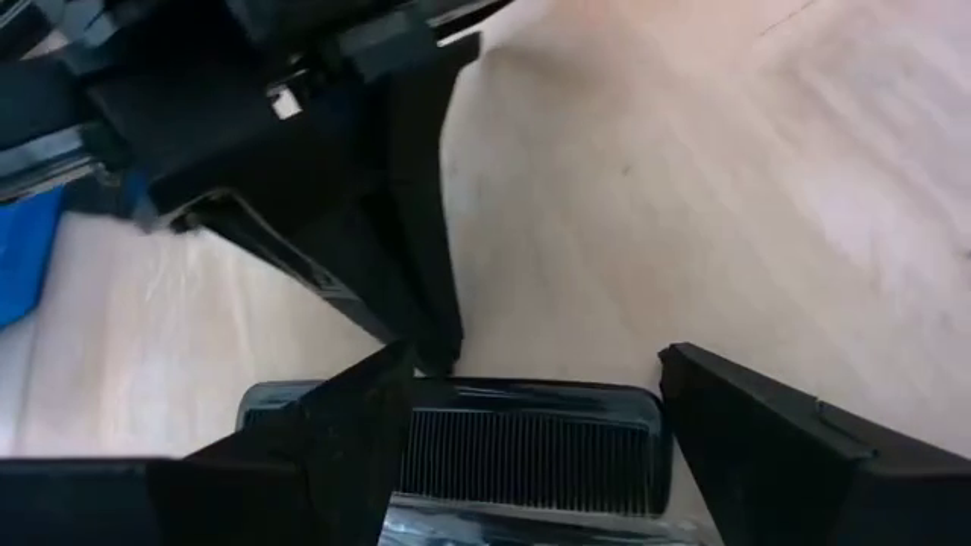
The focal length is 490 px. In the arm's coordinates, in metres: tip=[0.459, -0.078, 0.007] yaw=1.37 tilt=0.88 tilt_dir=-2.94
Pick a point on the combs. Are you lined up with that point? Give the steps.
Combs: pixel (531, 457)
Where the gripper would land if lowered straight down: (541, 362)
Gap right in the picture ≈ -0.003 m
Gap up in the picture ≈ -0.020 m
Picture right, in the arm's axes = (cos(yaw), sin(yaw)) = (cos(1.37), sin(1.37)) = (0.199, 0.980)
Picture up, in the arm's axes = (-sin(yaw), cos(yaw)) = (-0.980, 0.199)
Move = gap right × picture right + gap up × picture up = -0.003 × (0.199, 0.980) + (-0.020) × (-0.980, 0.199) = (0.019, -0.007) m
Goal = tip + move = (0.459, -0.078) + (0.019, -0.007) = (0.478, -0.085) m
Length of the move = √(0.019² + (-0.007)²) = 0.02025 m
Lined up (within 0.02 m)? 0.02025 ≥ 0.02, so no
